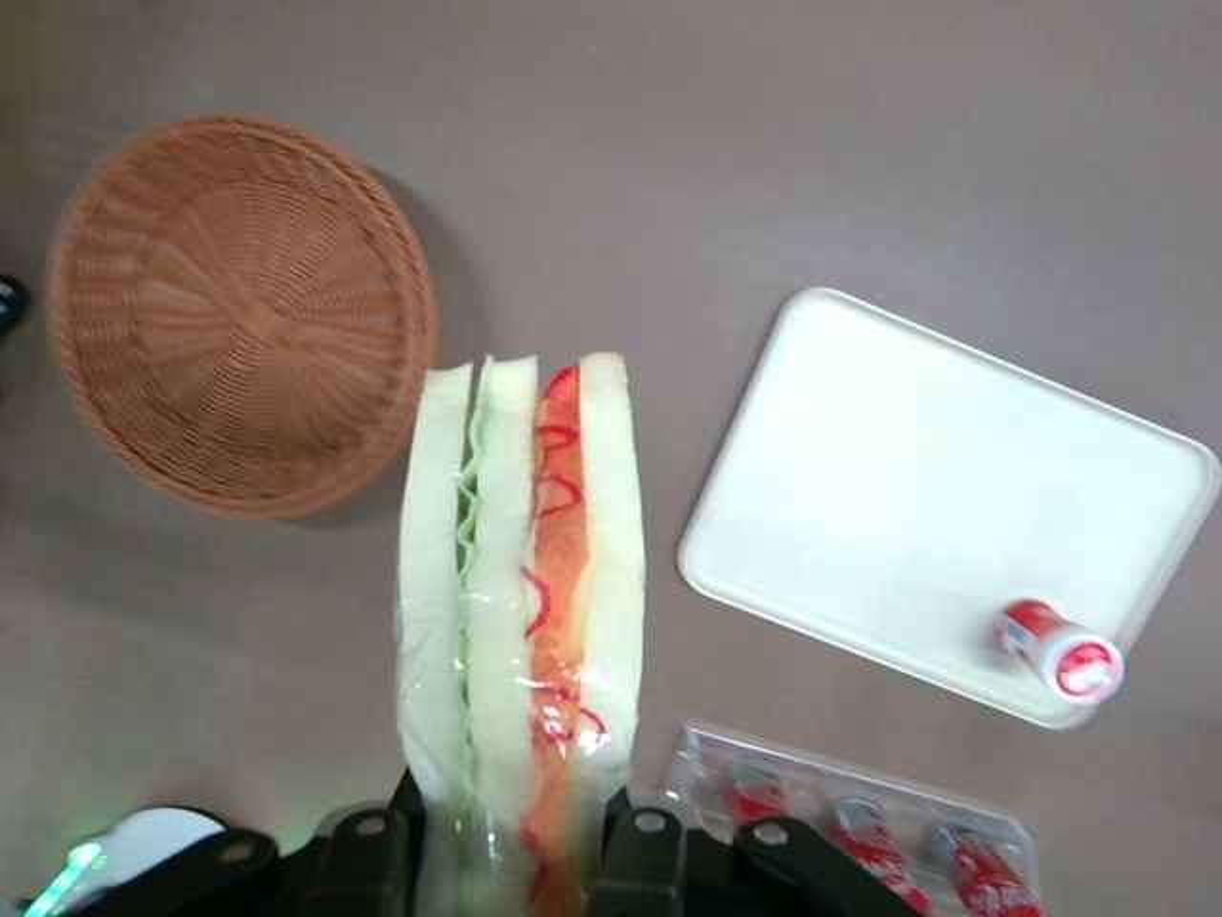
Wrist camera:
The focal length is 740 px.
Q1. If the cream tray at [898, 478] were pushed to the left in the image, would it end up nearer the photo's centre?
A1. yes

Q2. If the robot turned its wrist camera as little as possible so that the round reddish-brown wicker basket at [239, 312] ended up dead centre, would it turn left or right?
A2. left

